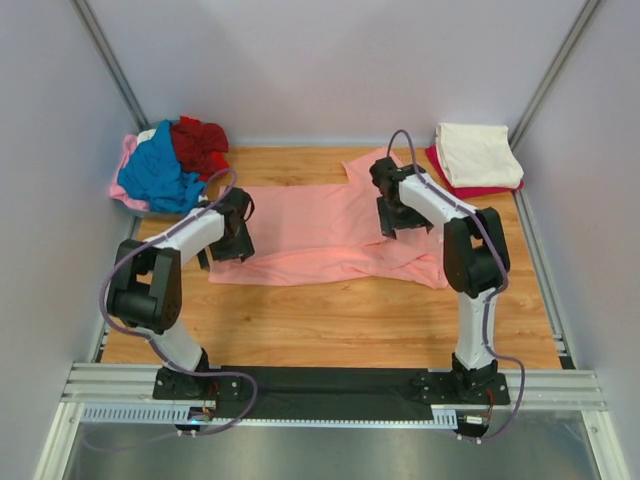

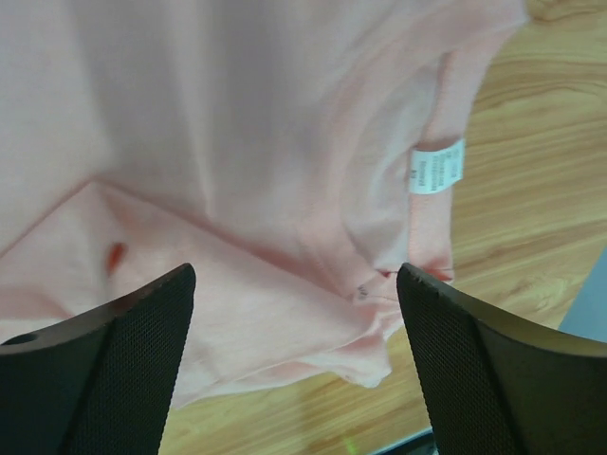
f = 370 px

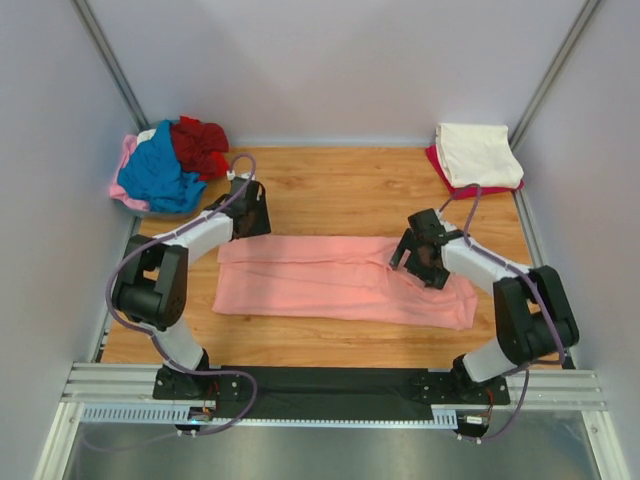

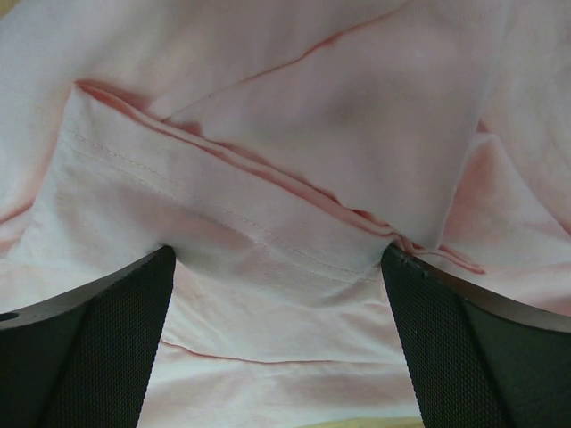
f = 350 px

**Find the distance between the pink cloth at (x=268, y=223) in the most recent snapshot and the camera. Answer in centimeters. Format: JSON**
{"value_cm": 13.8}

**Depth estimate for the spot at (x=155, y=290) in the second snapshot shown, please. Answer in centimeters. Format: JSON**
{"value_cm": 11.1}

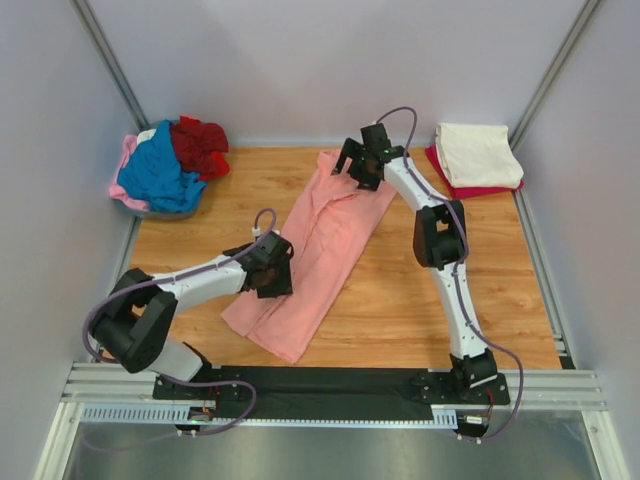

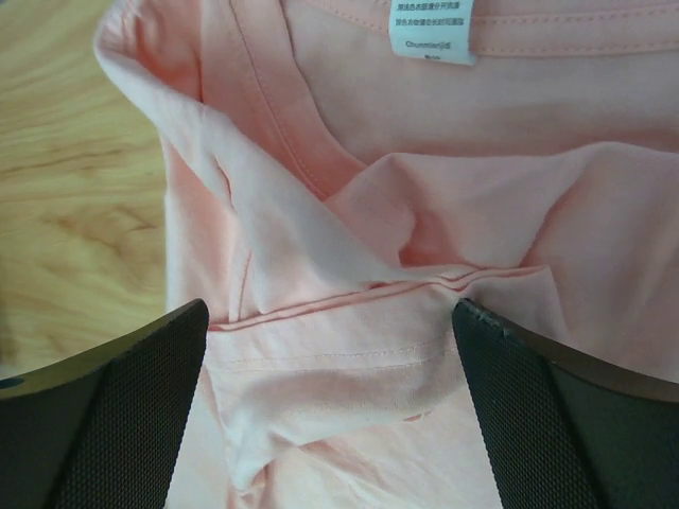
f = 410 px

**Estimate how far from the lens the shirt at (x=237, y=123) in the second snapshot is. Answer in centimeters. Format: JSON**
{"value_cm": 15.4}

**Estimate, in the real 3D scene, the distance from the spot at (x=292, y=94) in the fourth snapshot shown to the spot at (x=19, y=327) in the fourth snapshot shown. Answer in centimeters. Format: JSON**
{"value_cm": 10.0}

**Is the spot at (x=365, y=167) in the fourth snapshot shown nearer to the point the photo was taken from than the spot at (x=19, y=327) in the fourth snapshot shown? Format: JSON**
{"value": false}

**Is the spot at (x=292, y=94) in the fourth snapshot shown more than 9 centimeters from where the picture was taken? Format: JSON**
{"value": true}

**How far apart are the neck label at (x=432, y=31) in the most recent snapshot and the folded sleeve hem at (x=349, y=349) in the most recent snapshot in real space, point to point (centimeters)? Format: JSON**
{"value_cm": 11.2}

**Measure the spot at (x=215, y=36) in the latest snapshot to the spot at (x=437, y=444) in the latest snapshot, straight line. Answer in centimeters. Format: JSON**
{"value_cm": 18.8}

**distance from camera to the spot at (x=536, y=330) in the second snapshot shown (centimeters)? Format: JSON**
{"value_cm": 8.1}

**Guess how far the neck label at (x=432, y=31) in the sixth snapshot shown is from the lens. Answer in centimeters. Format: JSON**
{"value_cm": 12.4}

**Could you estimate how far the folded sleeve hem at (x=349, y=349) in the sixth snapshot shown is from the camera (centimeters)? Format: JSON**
{"value_cm": 15.7}

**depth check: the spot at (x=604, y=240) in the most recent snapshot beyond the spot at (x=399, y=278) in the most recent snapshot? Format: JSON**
{"value": false}

